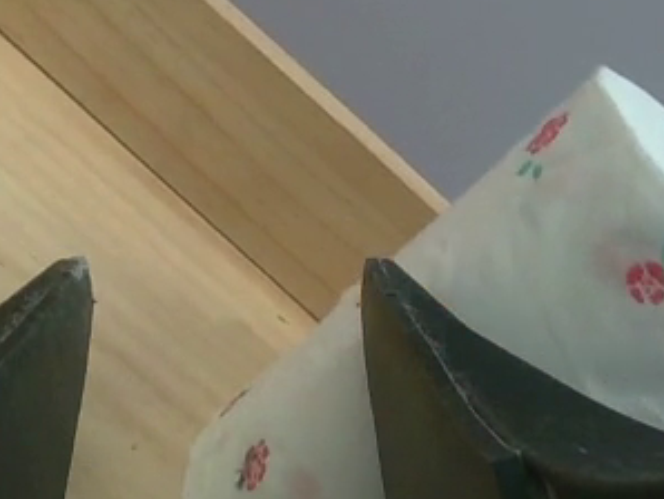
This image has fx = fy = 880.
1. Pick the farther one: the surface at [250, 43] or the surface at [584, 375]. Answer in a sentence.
In this photo, of the surface at [250, 43] and the surface at [584, 375], the more distant one is the surface at [250, 43].
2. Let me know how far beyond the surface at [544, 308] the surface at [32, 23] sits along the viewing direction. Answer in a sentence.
The surface at [32, 23] is more remote from the camera than the surface at [544, 308] by 10.6 centimetres.
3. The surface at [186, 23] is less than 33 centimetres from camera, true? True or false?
True
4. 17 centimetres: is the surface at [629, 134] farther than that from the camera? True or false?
False
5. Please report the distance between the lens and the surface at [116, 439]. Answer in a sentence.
From the lens, the surface at [116, 439] is about 18.3 centimetres away.
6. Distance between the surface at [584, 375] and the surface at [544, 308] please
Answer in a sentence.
The segment joining the surface at [584, 375] and the surface at [544, 308] has a length of 1.2 centimetres.
